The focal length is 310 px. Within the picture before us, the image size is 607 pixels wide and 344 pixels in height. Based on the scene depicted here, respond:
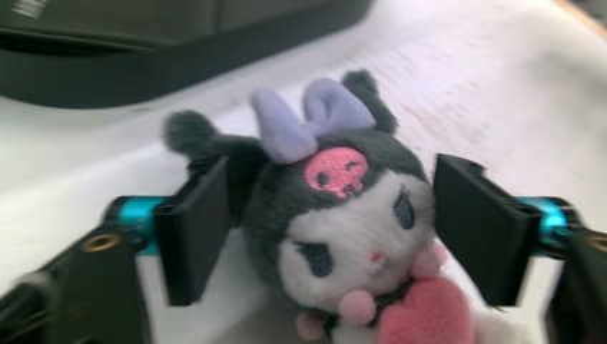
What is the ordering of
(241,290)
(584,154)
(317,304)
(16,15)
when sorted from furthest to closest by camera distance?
(584,154) → (16,15) → (241,290) → (317,304)

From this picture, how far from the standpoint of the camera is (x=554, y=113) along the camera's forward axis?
254 mm

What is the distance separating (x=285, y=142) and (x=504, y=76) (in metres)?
0.257

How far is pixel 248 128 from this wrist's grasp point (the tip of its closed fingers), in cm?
7.0

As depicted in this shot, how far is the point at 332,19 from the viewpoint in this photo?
0.679 ft

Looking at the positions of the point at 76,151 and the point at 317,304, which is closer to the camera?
the point at 317,304

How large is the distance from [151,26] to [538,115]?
0.926 feet

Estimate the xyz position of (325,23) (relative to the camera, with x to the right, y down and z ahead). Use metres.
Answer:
(0.015, -0.099, 0.206)

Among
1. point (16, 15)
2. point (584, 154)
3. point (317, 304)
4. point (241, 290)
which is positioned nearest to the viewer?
point (317, 304)

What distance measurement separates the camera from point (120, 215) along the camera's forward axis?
76 millimetres

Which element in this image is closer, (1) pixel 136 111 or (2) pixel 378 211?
(2) pixel 378 211

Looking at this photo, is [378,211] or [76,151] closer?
[378,211]

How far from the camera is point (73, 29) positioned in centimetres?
14.7

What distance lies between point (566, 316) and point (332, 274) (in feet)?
0.163

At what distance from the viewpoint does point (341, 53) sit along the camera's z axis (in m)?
0.216

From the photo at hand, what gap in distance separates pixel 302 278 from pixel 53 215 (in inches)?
4.03

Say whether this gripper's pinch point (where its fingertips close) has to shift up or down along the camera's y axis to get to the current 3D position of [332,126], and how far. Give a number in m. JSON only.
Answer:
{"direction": "up", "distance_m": 0.022}

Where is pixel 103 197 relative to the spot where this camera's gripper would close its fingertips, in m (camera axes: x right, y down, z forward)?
(-0.091, 0.003, 0.013)

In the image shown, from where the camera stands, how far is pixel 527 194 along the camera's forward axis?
19.6 centimetres

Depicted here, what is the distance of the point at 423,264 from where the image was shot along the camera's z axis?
84mm

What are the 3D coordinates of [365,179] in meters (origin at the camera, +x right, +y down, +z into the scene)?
(0.017, 0.002, 0.087)

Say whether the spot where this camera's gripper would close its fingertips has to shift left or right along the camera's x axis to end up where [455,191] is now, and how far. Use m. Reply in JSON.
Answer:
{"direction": "right", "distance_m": 0.033}

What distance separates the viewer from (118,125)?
144 millimetres

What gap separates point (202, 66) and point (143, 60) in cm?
3.1

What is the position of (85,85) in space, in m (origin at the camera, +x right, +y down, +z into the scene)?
(-0.093, -0.037, 0.131)

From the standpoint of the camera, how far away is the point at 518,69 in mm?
275

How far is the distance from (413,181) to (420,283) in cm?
2.8
